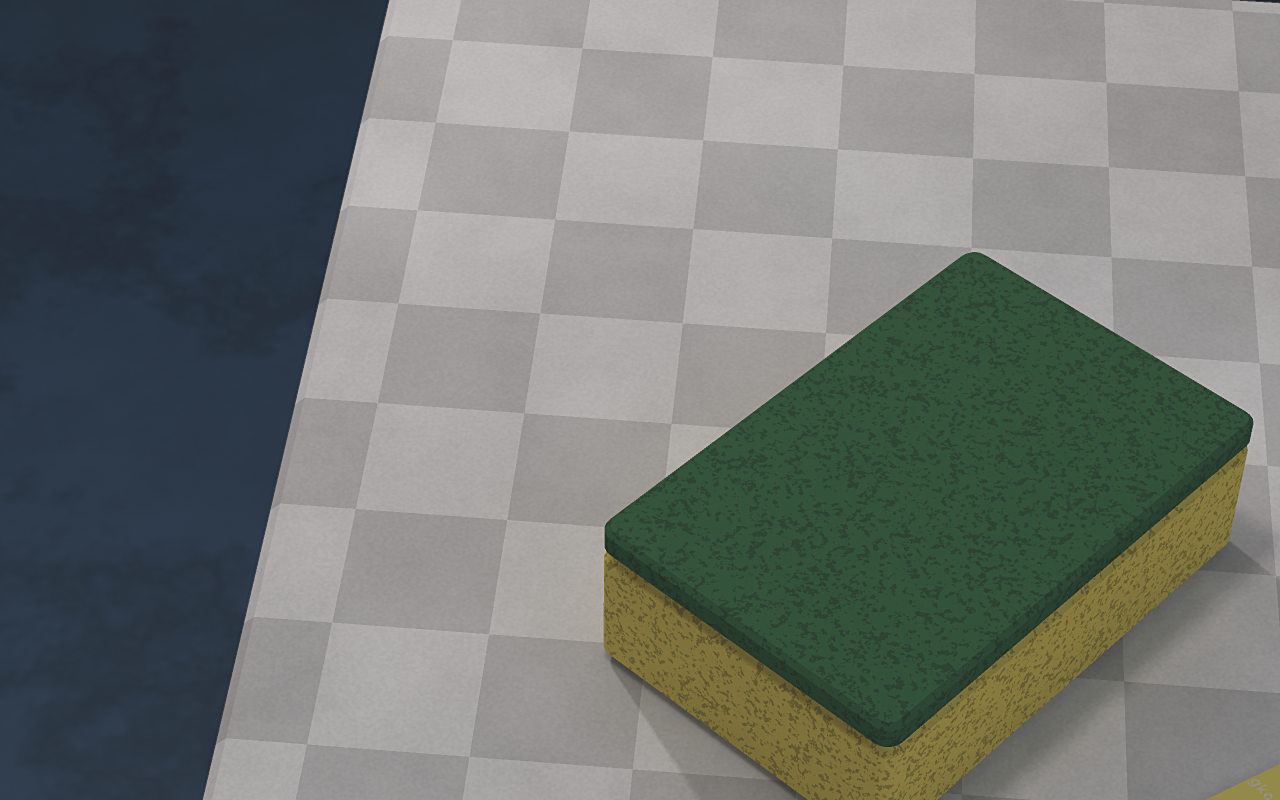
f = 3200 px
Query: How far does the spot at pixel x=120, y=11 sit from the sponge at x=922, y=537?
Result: 124.1 centimeters.
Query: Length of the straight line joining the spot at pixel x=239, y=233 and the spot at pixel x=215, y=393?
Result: 11.5 centimeters.
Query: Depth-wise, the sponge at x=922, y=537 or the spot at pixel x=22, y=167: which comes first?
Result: The sponge at x=922, y=537.
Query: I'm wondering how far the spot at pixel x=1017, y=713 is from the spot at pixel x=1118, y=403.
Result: 6.0 centimeters.
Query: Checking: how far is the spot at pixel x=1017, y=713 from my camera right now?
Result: 55.6 centimeters.
